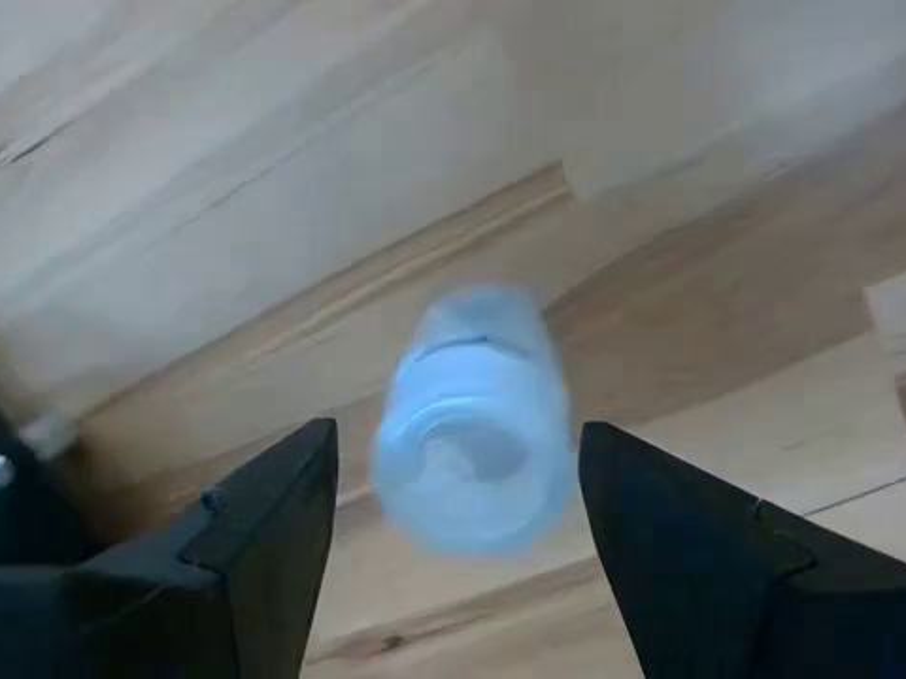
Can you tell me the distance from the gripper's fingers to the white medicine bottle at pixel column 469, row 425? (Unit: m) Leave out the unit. 0.011
